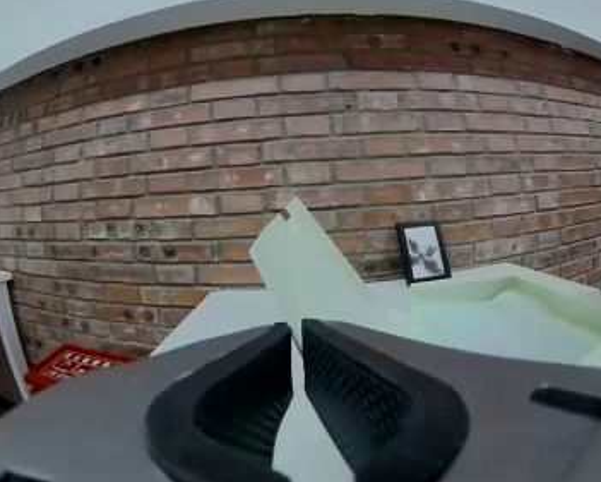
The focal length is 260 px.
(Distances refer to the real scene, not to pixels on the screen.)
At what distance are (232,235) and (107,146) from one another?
17.46 inches

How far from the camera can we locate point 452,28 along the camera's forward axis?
53.1 centimetres

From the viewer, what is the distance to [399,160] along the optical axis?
1.949 feet

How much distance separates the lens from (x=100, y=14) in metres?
0.388

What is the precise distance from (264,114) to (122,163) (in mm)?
412

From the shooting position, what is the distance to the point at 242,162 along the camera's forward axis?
592 millimetres

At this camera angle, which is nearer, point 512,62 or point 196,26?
point 196,26

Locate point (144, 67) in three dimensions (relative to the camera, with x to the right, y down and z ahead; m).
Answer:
(-0.441, -0.466, 0.546)

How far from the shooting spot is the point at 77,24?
0.389 m

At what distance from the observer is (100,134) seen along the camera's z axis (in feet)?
1.888

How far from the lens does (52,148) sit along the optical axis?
578 millimetres

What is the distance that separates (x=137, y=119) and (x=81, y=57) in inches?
14.01

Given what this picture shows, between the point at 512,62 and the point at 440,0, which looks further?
the point at 512,62

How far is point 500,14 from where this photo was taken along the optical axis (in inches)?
16.63

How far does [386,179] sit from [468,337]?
392 millimetres

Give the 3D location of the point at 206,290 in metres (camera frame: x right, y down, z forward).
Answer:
(-0.235, 0.130, 0.639)
